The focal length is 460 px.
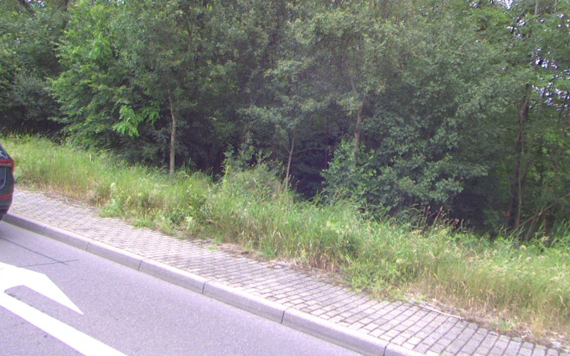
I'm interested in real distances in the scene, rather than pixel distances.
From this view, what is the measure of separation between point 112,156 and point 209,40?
4.56 meters

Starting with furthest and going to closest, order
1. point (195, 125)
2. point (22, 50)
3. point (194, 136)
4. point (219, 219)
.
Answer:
point (22, 50)
point (194, 136)
point (195, 125)
point (219, 219)

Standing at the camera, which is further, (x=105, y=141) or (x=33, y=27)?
(x=33, y=27)

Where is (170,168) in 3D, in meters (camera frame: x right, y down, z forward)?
(-3.75, -0.31, 15.58)

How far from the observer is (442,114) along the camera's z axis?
384 inches

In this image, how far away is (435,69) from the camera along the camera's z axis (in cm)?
953

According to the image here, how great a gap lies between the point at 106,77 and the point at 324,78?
24.8ft

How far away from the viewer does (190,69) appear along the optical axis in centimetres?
1482

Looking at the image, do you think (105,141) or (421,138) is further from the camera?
(105,141)

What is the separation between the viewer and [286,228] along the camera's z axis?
6377 millimetres

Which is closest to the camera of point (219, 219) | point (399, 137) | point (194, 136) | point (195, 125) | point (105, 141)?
point (219, 219)

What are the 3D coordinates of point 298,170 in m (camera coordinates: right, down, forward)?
(0.61, -0.33, 19.46)

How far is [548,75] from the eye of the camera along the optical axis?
10.3m

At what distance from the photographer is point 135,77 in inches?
591

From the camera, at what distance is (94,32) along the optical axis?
1602cm

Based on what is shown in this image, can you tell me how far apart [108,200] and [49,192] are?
71.8 inches

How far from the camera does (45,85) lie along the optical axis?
19.0 metres

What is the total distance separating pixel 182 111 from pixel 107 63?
338 centimetres

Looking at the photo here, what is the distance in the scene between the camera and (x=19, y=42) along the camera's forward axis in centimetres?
1924

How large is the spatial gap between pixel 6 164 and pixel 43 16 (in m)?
17.8

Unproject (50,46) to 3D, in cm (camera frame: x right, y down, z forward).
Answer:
(-941, -510, 1918)

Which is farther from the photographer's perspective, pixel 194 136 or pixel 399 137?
pixel 194 136

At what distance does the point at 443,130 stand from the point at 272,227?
4.98 metres
